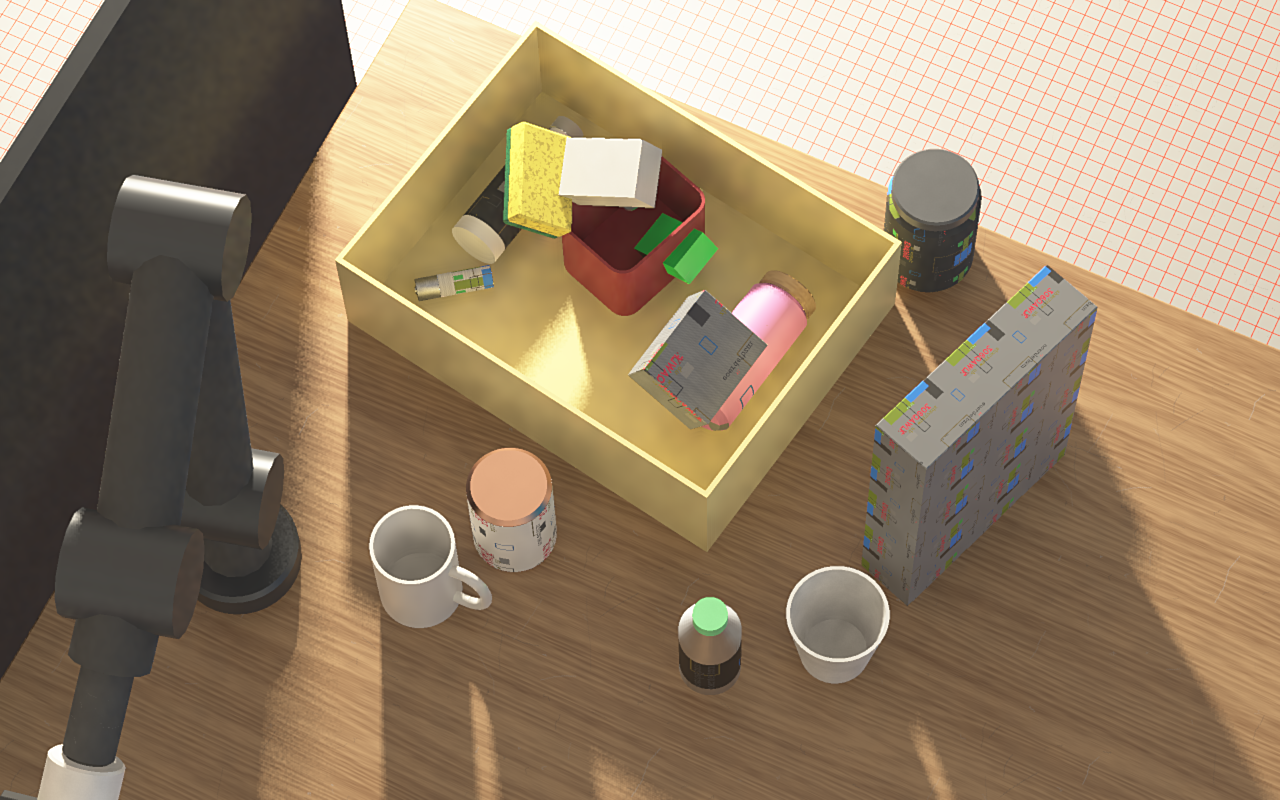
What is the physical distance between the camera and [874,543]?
3.00 meters

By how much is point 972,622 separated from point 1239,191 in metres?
1.15

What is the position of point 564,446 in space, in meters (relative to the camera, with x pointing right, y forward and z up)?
(-0.067, 3.084, -0.041)

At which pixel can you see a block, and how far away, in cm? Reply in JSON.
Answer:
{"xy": [610, 172], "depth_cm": 308.0}

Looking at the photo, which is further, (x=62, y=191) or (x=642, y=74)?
(x=642, y=74)

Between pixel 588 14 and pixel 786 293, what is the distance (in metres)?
1.11

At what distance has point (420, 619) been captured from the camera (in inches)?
119.24

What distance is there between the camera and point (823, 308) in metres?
3.17

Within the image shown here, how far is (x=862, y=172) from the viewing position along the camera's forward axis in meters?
4.04

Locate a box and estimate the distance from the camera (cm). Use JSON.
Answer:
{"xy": [975, 434], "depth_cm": 282.3}

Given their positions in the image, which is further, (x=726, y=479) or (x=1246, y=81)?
(x=1246, y=81)

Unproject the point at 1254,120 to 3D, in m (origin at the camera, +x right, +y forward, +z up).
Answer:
(0.718, 4.065, 0.327)

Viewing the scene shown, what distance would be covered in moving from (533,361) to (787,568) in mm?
304

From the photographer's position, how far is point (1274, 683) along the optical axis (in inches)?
118.52

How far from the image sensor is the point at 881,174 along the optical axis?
4044 mm

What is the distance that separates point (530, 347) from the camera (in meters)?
3.16

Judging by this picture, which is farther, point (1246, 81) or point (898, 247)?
point (1246, 81)

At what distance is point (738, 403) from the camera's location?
10.121ft

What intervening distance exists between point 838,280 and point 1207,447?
367 millimetres
